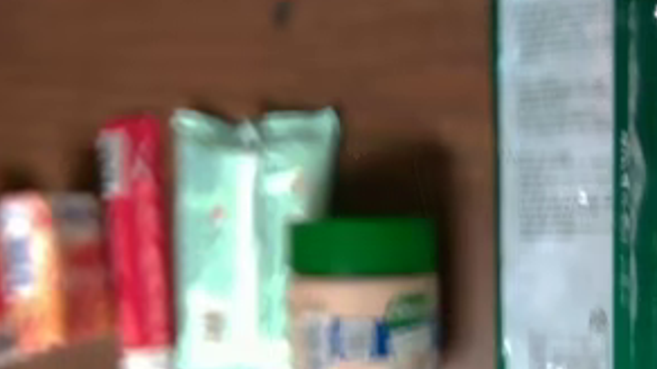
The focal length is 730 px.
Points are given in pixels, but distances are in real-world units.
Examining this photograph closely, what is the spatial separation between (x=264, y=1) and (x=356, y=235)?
14.6 cm

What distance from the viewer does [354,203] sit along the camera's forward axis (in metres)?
0.361

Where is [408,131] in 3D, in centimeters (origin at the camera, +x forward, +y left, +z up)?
(35.3, -3.9, 2.5)

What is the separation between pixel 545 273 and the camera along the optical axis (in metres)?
0.314

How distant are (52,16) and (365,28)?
7.01 inches

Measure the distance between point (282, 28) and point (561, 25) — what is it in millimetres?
137

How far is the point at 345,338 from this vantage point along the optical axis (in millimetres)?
291

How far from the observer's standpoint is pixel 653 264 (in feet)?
0.975

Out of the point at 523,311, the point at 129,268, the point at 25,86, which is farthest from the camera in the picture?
the point at 25,86

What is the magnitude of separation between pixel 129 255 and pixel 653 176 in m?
0.261

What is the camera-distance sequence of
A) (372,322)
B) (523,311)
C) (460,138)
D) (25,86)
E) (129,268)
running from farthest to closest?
(25,86)
(129,268)
(460,138)
(523,311)
(372,322)

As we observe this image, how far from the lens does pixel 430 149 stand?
34.9cm

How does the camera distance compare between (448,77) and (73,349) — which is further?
(73,349)

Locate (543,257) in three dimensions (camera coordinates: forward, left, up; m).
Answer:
(0.315, -0.096, -0.032)

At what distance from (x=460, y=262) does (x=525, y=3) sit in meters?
0.121

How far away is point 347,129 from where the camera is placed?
0.363 meters

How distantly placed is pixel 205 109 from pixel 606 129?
0.200 meters

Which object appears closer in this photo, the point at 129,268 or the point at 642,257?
the point at 642,257

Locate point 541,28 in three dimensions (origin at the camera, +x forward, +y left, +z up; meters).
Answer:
(0.323, -0.095, 0.069)

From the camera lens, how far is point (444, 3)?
0.349m

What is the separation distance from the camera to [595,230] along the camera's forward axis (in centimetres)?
30.6

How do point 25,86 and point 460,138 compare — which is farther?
point 25,86

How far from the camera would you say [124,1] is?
40.8 cm
